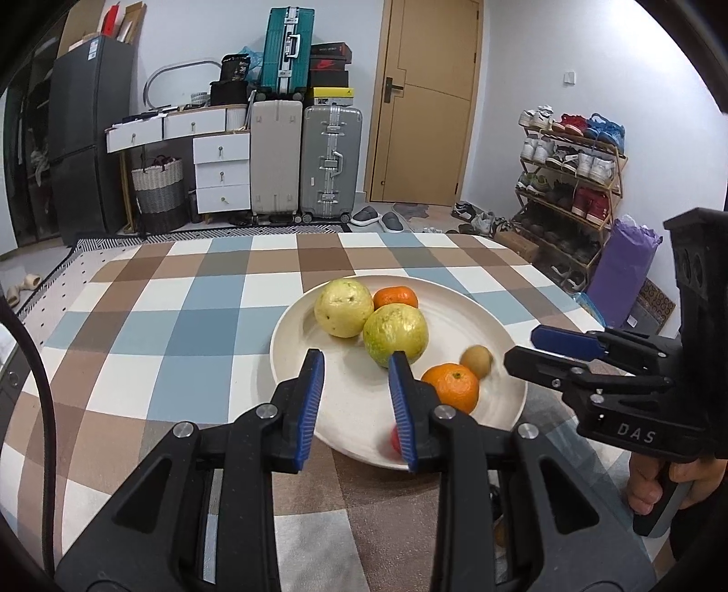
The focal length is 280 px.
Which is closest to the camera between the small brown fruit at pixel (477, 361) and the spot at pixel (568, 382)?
The spot at pixel (568, 382)
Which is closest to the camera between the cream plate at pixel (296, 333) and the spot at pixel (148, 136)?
The cream plate at pixel (296, 333)
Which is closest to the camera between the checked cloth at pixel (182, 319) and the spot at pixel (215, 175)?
The checked cloth at pixel (182, 319)
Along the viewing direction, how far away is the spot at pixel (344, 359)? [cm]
24.6 centimeters
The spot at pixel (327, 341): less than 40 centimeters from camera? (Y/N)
Y
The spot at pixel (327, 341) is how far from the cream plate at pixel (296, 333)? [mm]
31 millimeters
